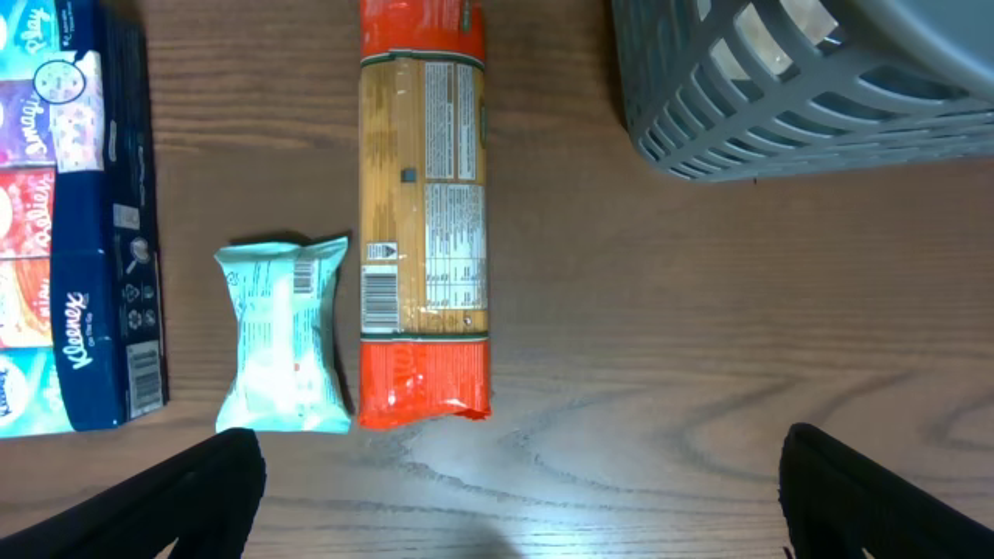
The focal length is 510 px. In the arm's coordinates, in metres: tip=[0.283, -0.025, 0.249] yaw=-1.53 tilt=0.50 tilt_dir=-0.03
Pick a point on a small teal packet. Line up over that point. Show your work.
Small teal packet: at (281, 274)
Spot straight below the gripper: (484, 345)
Gap right in the image ≈ -0.128 m
Gap up in the image ≈ 0.044 m
Image right, in the arm's axes = (cos(yaw), sin(yaw)) = (cos(-1.53), sin(-1.53)) = (0.041, -0.999)
Image up, in the arm's axes = (-sin(yaw), cos(yaw)) = (0.999, 0.041)
Move = gap right · image right + gap up · image up = -0.128 · (0.041, -0.999) + 0.044 · (0.999, 0.041) = (0.039, 0.130) m
Target = tip + move = (0.283, -0.025) + (0.039, 0.130) = (0.322, 0.105) m
Distance to move = √(0.039² + 0.130²) = 0.136 m
Lined up before the move (within 0.02 m)? 0.136 ≥ 0.02, so no
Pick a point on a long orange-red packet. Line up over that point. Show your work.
Long orange-red packet: at (423, 109)
Spot straight below the gripper: (484, 345)
Gap right in the image ≈ -0.041 m
Gap up in the image ≈ 0.149 m
Image right, in the arm's axes = (cos(yaw), sin(yaw)) = (cos(-1.53), sin(-1.53)) = (0.041, -0.999)
Image up, in the arm's axes = (-sin(yaw), cos(yaw)) = (0.999, 0.041)
Move = gap right · image right + gap up · image up = -0.041 · (0.041, -0.999) + 0.149 · (0.999, 0.041) = (0.147, 0.047) m
Target = tip + move = (0.283, -0.025) + (0.147, 0.047) = (0.430, 0.022) m
Distance to move = √(0.147² + 0.047²) = 0.154 m
Lined up before the move (within 0.02 m)? 0.154 ≥ 0.02, so no
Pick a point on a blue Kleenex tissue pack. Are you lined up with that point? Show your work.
Blue Kleenex tissue pack: at (81, 303)
Spot straight below the gripper: (484, 345)
Gap right in the image ≈ -0.238 m
Gap up in the image ≈ 0.024 m
Image right, in the arm's axes = (cos(yaw), sin(yaw)) = (cos(-1.53), sin(-1.53)) = (0.041, -0.999)
Image up, in the arm's axes = (-sin(yaw), cos(yaw)) = (0.999, 0.041)
Move = gap right · image right + gap up · image up = -0.238 · (0.041, -0.999) + 0.024 · (0.999, 0.041) = (0.014, 0.239) m
Target = tip + move = (0.283, -0.025) + (0.014, 0.239) = (0.297, 0.214) m
Distance to move = √(0.014² + 0.239²) = 0.239 m
Lined up (within 0.02 m)? 0.239 ≥ 0.02, so no
